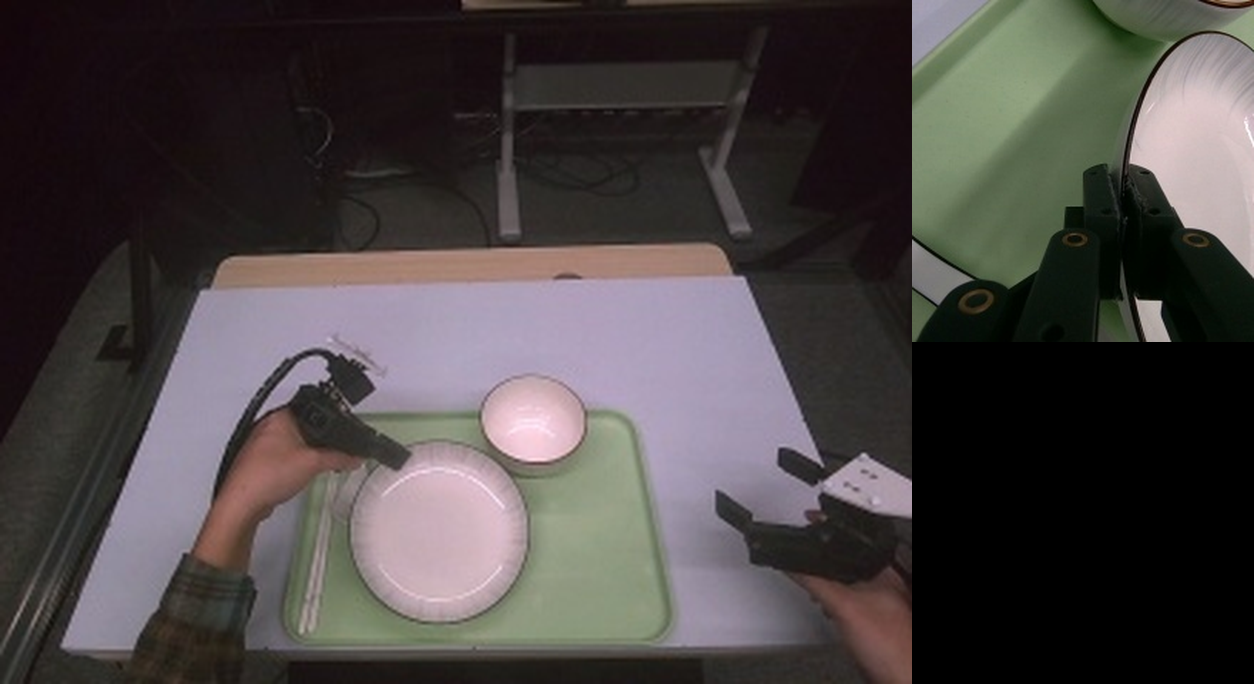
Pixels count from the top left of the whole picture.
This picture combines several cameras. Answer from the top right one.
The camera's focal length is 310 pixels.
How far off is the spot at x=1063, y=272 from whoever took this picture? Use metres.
around 0.061 m
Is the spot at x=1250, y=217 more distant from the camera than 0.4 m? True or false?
false
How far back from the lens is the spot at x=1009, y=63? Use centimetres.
around 16.5 cm
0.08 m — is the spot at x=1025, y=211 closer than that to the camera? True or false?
false
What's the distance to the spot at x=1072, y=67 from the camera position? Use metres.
around 0.178 m
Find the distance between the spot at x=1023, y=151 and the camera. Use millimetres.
around 159 mm
